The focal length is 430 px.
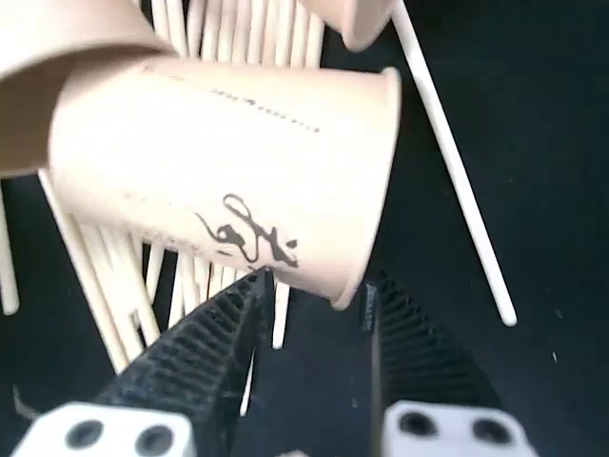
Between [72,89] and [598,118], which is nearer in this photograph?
[72,89]

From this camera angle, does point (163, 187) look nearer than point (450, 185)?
Yes

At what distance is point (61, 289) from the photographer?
192 millimetres

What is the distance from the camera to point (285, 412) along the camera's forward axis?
20.0 centimetres

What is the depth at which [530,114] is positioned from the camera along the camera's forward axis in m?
0.164

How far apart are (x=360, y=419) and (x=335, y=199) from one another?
0.127 metres

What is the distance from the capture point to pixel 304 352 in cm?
19.2

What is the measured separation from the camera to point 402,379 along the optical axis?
9.0 cm

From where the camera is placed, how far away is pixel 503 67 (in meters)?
0.161

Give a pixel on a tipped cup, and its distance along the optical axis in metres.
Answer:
(219, 162), 0.122 metres

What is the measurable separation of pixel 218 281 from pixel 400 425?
118 millimetres

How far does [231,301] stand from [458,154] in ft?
0.338

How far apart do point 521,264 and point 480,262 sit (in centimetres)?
1.7

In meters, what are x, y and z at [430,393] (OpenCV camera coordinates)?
(0.026, 0.034, 0.086)

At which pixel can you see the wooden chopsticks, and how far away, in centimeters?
(448, 152), 16.4 centimeters

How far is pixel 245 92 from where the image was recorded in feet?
0.403

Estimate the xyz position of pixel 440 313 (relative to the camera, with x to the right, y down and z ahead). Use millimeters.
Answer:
(60, 39, 184)

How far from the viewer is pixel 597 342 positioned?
0.596 ft

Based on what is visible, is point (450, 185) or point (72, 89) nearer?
point (72, 89)
